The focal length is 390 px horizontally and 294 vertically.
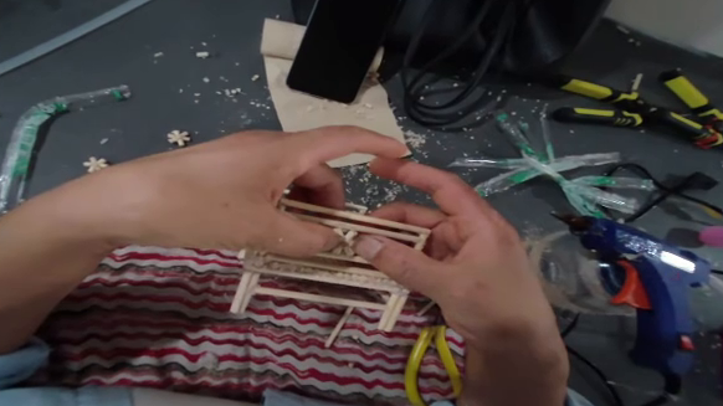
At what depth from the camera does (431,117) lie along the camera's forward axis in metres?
0.426

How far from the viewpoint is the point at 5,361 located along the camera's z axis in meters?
0.199

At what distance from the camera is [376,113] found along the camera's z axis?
40.2 centimetres

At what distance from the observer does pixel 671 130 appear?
549 millimetres

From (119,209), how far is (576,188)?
1.435 feet

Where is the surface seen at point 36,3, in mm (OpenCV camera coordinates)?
(-299, -243, 327)

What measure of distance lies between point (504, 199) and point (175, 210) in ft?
1.187

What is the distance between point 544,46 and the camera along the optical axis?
416mm

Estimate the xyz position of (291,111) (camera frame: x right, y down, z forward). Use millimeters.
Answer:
(-69, -118, 375)

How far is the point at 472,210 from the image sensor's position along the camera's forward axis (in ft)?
0.695

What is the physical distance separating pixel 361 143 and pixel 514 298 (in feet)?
0.402

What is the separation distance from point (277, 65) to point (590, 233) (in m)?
0.323

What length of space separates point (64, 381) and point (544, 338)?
302 millimetres

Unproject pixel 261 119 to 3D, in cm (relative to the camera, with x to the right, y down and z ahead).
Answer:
(-9.6, -10.6, 36.6)

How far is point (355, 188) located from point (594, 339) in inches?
11.84

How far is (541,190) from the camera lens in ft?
1.483

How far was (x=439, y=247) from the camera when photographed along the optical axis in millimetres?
234

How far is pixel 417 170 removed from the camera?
0.754 feet
